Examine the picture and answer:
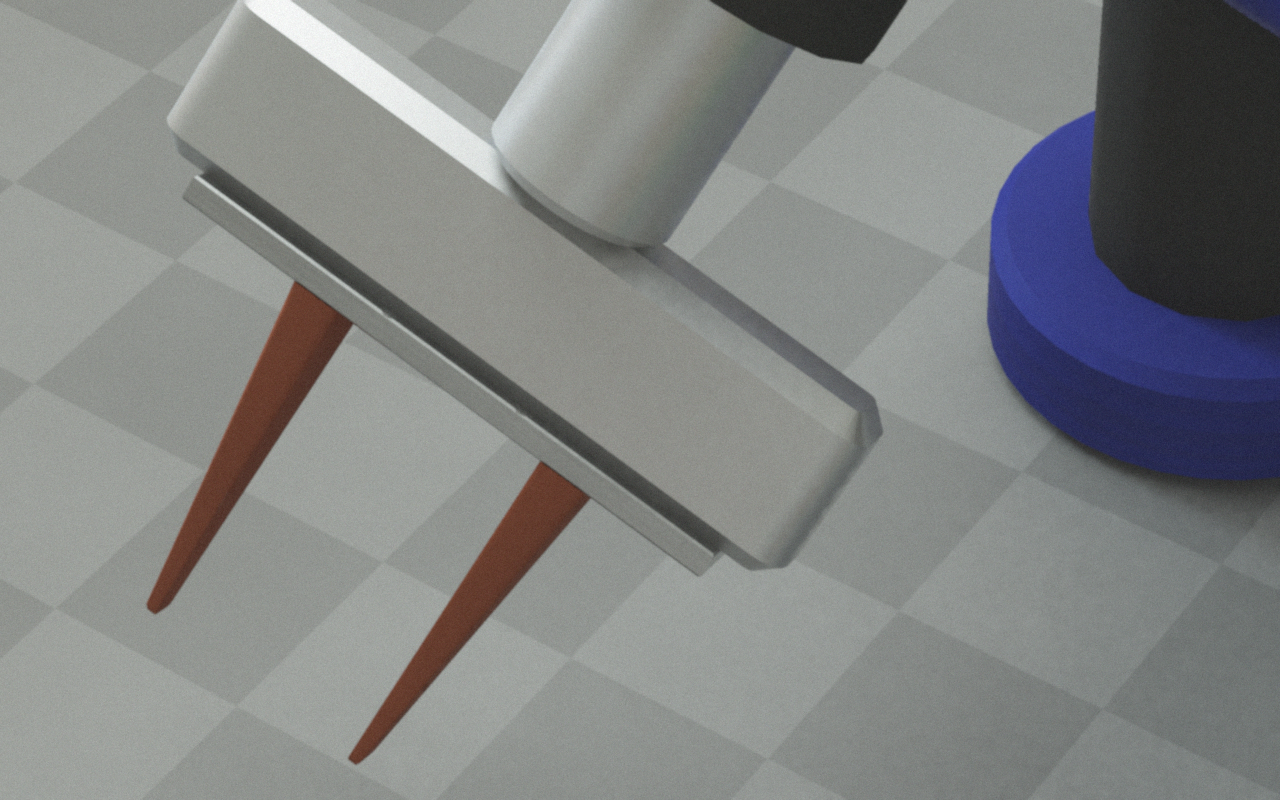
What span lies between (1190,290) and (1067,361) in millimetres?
35

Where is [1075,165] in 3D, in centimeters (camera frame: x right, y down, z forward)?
(11.3, -6.1, 106.1)

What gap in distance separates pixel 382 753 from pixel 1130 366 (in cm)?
20.8

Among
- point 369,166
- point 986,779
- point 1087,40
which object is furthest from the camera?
point 1087,40

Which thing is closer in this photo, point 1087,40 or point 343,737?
point 343,737

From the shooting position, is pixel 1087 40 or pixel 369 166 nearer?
pixel 369 166

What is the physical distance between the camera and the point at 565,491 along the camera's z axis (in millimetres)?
831

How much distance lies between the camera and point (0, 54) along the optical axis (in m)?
1.16

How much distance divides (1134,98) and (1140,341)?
0.210 ft

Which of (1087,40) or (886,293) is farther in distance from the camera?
(1087,40)

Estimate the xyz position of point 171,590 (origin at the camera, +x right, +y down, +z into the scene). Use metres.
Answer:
(-0.100, 0.041, 0.871)

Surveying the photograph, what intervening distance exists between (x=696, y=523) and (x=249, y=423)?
98 mm

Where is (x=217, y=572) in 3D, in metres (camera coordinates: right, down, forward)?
(-0.105, 0.043, 1.012)

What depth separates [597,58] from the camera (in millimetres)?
801

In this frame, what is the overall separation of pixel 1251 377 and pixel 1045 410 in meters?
0.06

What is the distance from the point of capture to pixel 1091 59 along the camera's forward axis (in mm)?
1147

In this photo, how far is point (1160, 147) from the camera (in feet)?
3.25

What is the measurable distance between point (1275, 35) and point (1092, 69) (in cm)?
19.1

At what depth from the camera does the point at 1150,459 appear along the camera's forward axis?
1.02 m

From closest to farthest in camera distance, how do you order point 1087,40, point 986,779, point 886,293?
point 986,779 → point 886,293 → point 1087,40

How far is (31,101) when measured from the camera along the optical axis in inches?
45.07

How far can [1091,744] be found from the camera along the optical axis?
96.5cm

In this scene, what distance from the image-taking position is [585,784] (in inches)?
37.78
